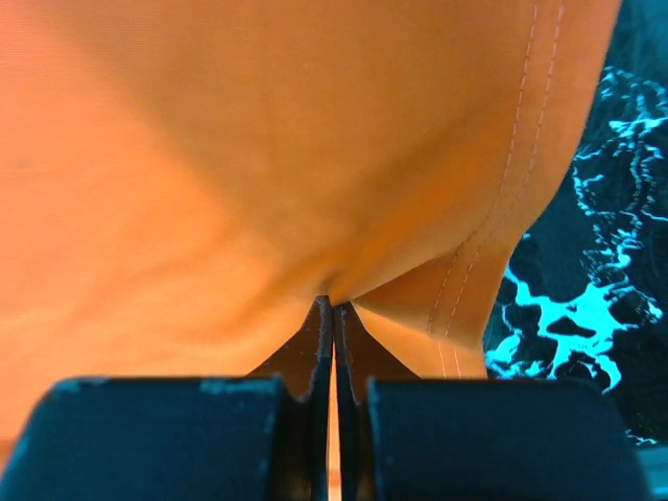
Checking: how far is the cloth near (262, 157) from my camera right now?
About 12.6cm.
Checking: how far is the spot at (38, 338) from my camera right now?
About 17.9cm.
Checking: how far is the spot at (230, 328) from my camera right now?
About 16.9cm.
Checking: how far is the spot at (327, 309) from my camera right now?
About 13.1cm.
